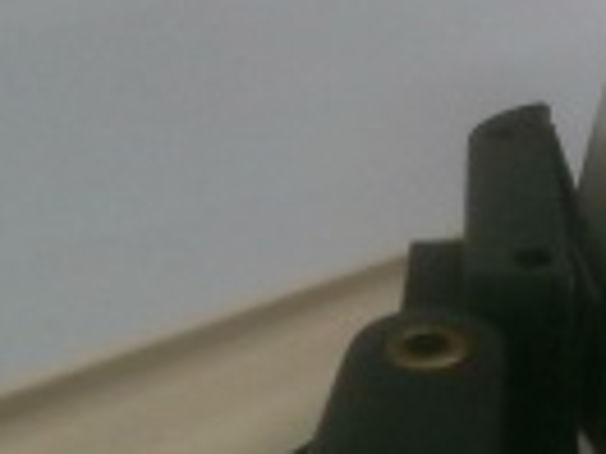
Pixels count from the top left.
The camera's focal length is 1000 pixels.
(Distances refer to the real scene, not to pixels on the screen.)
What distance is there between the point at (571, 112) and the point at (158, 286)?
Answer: About 0.175 meters
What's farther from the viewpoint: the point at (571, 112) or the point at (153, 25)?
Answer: The point at (571, 112)
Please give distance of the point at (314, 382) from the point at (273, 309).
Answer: About 0.020 meters
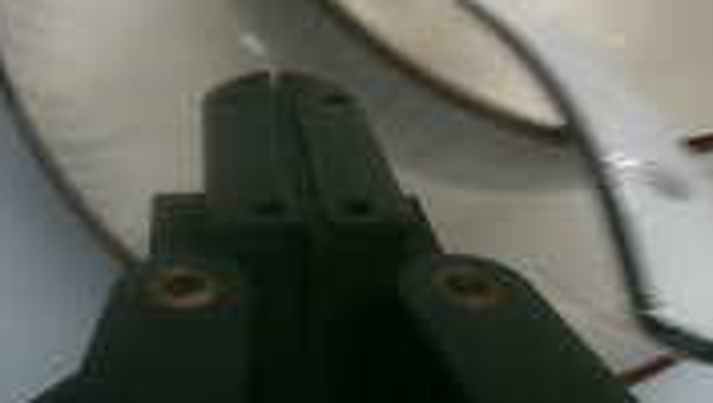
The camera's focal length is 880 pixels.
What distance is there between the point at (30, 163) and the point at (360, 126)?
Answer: About 0.095 meters
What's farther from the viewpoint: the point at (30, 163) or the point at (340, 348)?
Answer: The point at (30, 163)
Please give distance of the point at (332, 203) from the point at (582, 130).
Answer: About 0.049 meters
